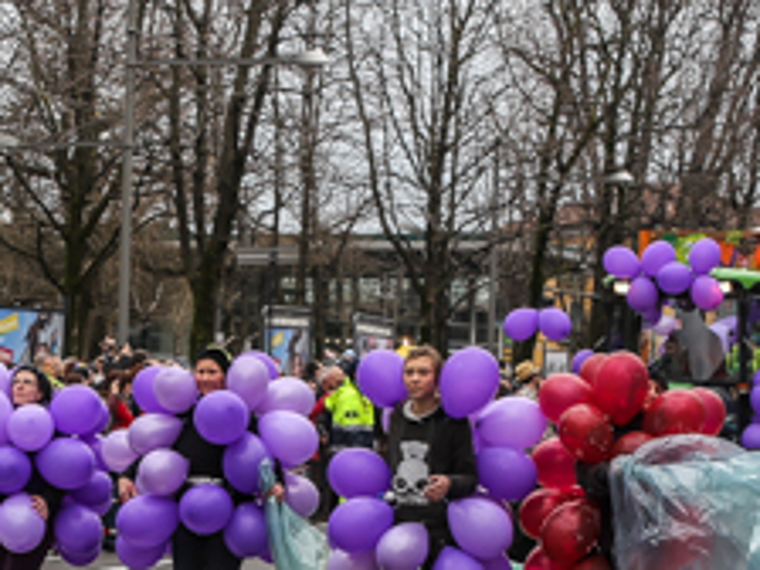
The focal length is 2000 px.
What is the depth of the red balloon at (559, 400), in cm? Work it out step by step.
Edge pixels: (542, 411), (585, 380)
Real span ≈ 26.1 cm
Span in the image = √((585 - 542)² + (411 - 380)²) = 53 px
Distance = focal length × real span / span in the image = 2000 × 26.1 / 53 = 984.9 cm
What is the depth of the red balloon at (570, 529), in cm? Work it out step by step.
Edge pixels: (570, 500), (570, 567)
Real span ≈ 31.8 cm
Span in the image = 567 - 500 = 67 px
Distance = focal length × real span / span in the image = 2000 × 31.8 / 67 = 949.3 cm
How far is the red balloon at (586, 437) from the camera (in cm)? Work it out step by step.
Edge pixels: (586, 402), (586, 463)
Real span ≈ 29.4 cm
Span in the image = 463 - 402 = 61 px
Distance = focal length × real span / span in the image = 2000 × 29.4 / 61 = 963.9 cm
